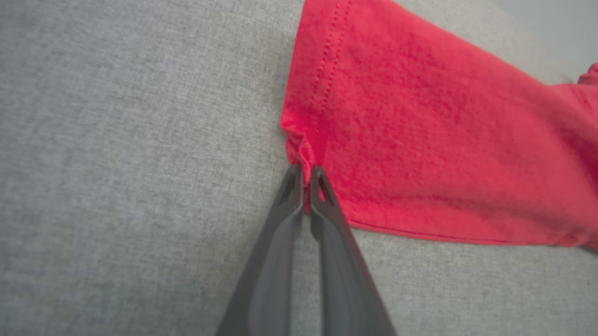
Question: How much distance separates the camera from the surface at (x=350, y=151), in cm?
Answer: 10.5 centimetres from the camera.

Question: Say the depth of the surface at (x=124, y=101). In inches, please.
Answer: Approximately 3.4 inches.

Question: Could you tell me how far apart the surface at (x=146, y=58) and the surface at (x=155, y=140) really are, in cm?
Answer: ~3.7 centimetres

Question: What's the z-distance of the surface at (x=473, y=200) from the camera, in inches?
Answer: That's 4.6 inches.

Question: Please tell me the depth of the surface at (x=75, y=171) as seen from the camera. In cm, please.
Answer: About 7.5 centimetres.

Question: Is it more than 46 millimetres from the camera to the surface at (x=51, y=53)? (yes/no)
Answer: yes

